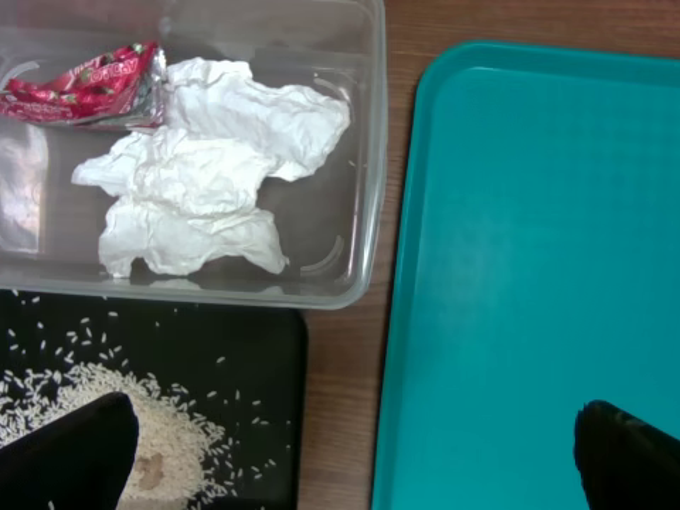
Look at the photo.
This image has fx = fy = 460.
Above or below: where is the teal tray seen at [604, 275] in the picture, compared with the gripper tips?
Above.
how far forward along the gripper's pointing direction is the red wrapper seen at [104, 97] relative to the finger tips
About 0.263 meters.
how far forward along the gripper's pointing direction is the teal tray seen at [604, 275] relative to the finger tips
About 0.237 meters.
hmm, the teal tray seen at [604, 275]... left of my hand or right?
Right.
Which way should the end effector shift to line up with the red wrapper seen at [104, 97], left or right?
Left.
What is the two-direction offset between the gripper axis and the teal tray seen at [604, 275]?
Right 0.187 meters, down 0.094 meters.
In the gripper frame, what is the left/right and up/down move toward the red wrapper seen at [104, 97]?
Left 0.177 meters, up 0.032 meters.
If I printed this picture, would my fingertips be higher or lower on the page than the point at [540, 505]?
Higher.
